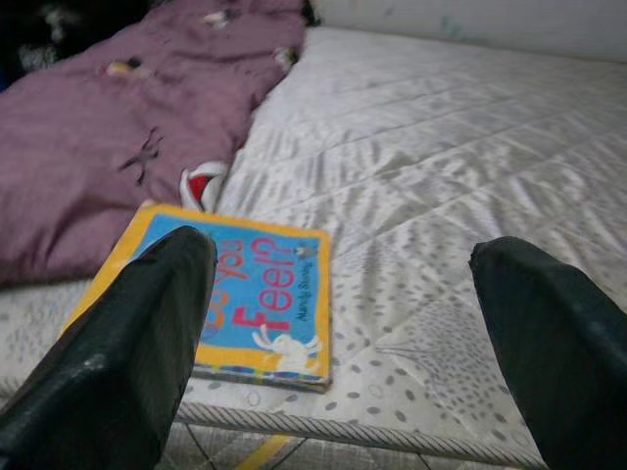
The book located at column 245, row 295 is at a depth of 32 centimeters.
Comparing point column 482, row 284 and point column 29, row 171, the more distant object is point column 29, row 171.
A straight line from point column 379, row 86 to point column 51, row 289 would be 71 centimeters long.
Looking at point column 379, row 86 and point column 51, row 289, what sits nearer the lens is point column 51, row 289.
